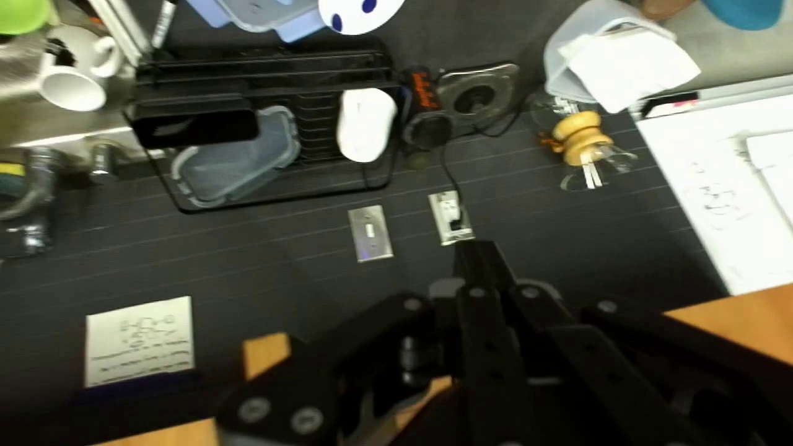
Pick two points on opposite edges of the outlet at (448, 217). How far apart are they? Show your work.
Physical size ≈ 6.6 cm
Edge pixels: (435, 221), (465, 212)
Apparent size = √((465 - 435)² + (221 - 212)²) = 31 px
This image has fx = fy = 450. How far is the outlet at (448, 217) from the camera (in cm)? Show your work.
Depth = focal length × physical size / apparent size = 450 × 6.6 / 31 = 95.8 cm
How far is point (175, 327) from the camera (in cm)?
78.3
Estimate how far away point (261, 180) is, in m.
0.807
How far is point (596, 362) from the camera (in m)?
0.091
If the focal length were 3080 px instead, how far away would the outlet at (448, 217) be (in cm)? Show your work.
Depth = focal length × physical size / apparent size = 3080 × 6.6 / 31 = 655.7 cm
